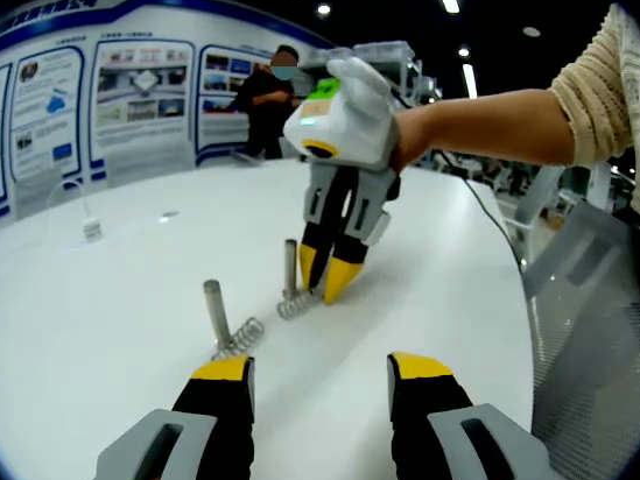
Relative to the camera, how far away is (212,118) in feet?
6.348

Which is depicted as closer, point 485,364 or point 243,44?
point 485,364

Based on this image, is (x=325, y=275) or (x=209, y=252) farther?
(x=209, y=252)

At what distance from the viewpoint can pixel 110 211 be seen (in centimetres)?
44.0

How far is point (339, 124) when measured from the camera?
147 mm

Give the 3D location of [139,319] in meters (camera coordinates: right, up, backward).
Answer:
(-0.165, -0.073, -0.174)

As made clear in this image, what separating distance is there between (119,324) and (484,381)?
1.024 ft

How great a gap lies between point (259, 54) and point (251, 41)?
0.604 ft

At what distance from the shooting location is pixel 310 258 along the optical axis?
8.97 inches

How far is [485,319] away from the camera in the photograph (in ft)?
0.668

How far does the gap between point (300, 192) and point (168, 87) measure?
6.090ft

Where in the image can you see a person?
[272, 85]

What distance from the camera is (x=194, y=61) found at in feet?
5.029

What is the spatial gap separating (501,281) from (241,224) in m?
0.411

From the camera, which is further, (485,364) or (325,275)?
(325,275)

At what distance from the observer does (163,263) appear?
0.264m

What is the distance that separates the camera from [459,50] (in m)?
2.829

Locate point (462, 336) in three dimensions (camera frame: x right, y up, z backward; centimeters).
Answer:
(12.9, -8.7, -18.6)
